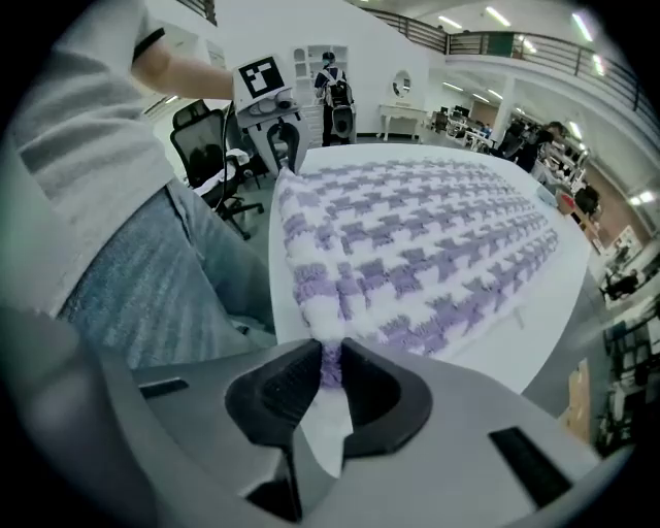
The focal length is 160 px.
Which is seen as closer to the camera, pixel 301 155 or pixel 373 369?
pixel 373 369

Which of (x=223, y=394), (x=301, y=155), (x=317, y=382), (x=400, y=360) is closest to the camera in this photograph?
(x=223, y=394)

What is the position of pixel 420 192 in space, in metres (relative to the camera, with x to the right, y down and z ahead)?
(0.128, -0.106, 0.191)

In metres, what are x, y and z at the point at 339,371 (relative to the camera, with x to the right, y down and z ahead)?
(0.007, 0.075, 0.100)

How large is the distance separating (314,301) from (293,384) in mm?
57

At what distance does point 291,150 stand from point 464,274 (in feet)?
0.969

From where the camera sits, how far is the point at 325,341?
0.330ft

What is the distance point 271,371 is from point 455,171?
390 mm

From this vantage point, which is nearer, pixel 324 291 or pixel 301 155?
pixel 324 291

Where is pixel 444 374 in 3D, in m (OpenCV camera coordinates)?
(0.052, 0.048, 0.052)

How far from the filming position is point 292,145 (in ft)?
0.716

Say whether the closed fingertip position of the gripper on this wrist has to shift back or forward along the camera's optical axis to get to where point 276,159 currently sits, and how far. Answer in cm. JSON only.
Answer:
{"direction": "forward", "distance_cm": 11.1}

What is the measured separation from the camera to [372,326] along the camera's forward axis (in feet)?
0.381

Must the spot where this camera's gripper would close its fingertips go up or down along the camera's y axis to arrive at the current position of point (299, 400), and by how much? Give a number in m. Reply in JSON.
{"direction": "down", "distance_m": 0.032}

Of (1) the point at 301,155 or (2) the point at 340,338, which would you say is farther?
(1) the point at 301,155

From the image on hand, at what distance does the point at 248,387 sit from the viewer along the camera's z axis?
0.172ft

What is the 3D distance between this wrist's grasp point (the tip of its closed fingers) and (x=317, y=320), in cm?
1.5

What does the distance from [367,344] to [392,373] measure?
31 millimetres

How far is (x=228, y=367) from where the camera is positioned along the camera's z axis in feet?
0.195

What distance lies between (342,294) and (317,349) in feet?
0.150

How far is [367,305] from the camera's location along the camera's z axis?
0.123 m

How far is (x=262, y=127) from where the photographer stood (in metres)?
0.181

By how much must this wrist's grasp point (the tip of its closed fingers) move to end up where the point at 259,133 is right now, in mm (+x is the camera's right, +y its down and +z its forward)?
(-100, -257, 76)

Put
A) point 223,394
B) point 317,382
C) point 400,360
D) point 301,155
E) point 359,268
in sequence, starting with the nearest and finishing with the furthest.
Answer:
point 223,394 < point 400,360 < point 317,382 < point 359,268 < point 301,155

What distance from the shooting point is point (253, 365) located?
0.212ft

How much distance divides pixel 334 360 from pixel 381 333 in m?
0.042

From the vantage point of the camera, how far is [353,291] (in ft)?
0.412
